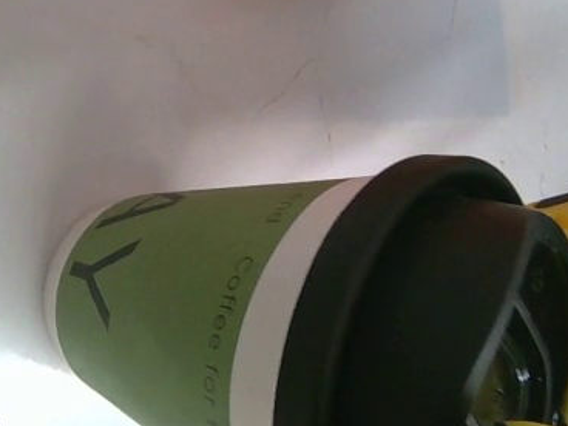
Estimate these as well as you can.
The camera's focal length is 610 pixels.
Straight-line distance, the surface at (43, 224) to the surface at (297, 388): 4.4 inches.
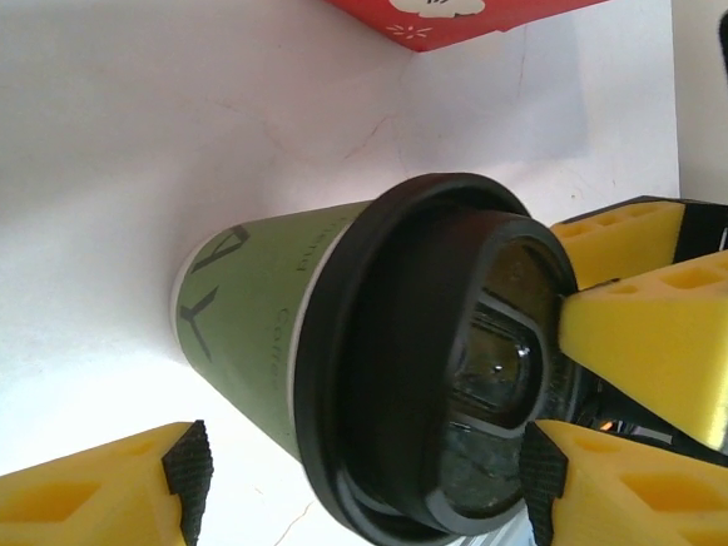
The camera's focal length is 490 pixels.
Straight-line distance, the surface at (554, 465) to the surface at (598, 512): 0.5 inches.
